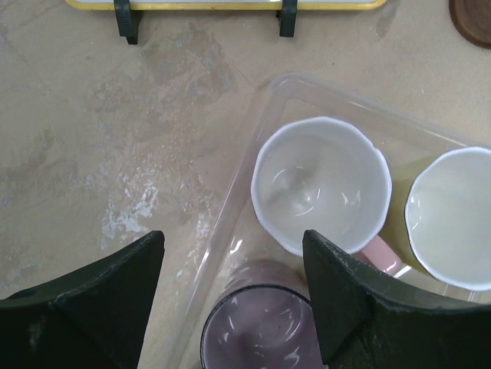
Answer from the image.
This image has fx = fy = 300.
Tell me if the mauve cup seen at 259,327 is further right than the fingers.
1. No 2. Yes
2. Yes
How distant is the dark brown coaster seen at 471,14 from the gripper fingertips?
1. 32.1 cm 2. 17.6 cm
1. 32.1 cm
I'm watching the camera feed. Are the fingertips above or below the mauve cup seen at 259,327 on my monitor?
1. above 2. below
1. above
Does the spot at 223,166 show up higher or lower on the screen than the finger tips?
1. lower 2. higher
2. higher
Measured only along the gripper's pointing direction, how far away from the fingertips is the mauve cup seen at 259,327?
0.8 cm.
